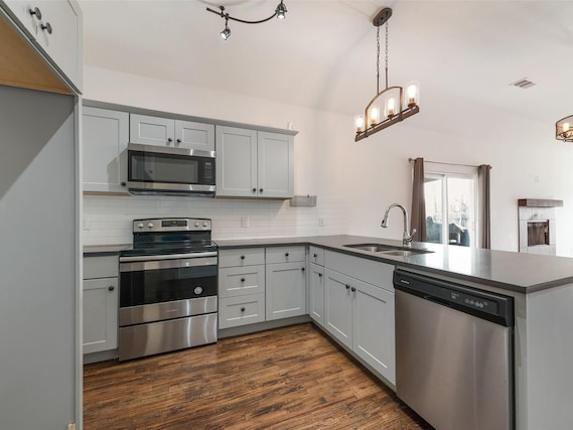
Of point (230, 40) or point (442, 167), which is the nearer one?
point (230, 40)

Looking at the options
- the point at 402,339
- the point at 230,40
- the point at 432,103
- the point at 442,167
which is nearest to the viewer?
the point at 402,339

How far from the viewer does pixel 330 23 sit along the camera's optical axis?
236 cm

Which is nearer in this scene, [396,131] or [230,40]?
[230,40]

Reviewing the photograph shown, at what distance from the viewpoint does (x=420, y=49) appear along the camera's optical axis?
2.63m

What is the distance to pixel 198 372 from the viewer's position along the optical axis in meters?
2.08

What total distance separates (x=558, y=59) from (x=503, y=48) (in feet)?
2.60

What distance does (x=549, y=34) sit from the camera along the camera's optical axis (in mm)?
2405

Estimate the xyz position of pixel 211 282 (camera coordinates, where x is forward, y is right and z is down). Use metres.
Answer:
(2.53, -0.70, 0.64)

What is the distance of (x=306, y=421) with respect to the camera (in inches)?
60.5

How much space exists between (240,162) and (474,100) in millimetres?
3533

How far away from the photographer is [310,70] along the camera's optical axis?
3.03 metres

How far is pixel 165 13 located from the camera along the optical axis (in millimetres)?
2272

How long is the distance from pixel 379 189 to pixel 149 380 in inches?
139

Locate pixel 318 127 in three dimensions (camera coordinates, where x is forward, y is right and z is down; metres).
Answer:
(3.64, 0.46, -1.23)

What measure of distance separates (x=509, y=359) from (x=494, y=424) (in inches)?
12.2

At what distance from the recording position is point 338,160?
3723 mm

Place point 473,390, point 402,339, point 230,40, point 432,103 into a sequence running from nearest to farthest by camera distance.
point 473,390 → point 402,339 → point 230,40 → point 432,103

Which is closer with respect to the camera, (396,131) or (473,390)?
(473,390)

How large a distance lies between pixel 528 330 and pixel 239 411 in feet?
5.30

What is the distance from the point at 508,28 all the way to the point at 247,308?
3700 mm

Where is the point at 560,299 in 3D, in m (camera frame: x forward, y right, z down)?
(1.10, 1.23, 0.38)

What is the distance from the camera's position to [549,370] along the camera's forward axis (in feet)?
3.50
